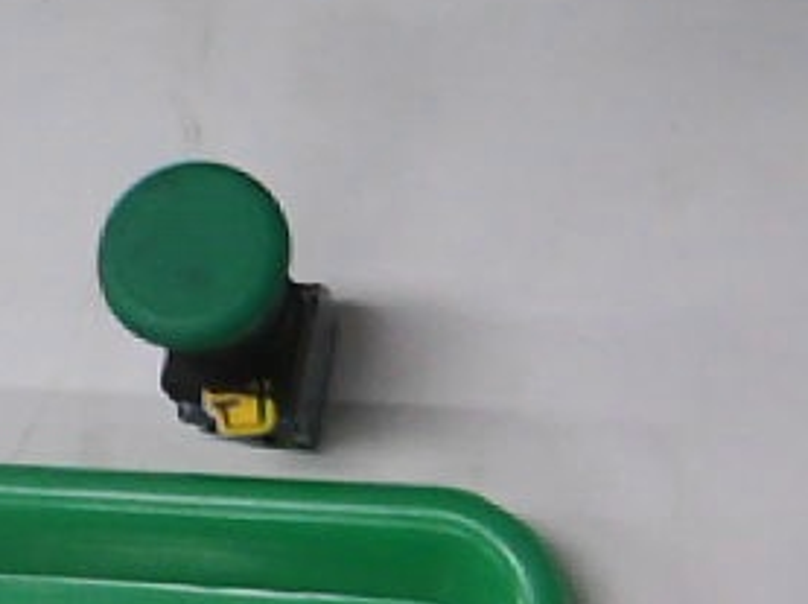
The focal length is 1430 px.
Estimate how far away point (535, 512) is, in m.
0.329
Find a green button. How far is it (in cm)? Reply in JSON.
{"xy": [199, 243], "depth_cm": 27.7}
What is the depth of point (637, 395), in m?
0.335
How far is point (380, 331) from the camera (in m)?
0.348
